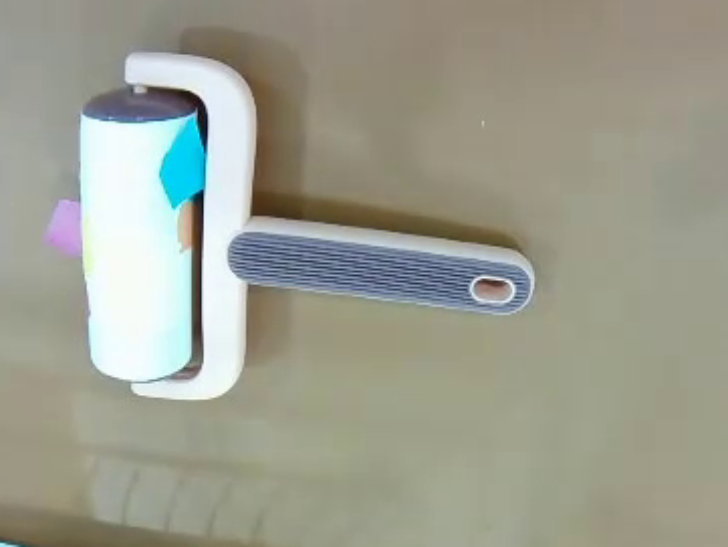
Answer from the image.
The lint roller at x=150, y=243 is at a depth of twenty-five centimetres.
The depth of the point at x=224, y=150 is twenty-four centimetres.
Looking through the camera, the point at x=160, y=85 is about twenty-four centimetres away.
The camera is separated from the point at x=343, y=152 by twenty-seven centimetres.
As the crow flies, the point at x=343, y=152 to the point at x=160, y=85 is seven centimetres.
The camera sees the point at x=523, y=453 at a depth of thirty-two centimetres.
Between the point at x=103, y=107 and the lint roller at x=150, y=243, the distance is five centimetres.
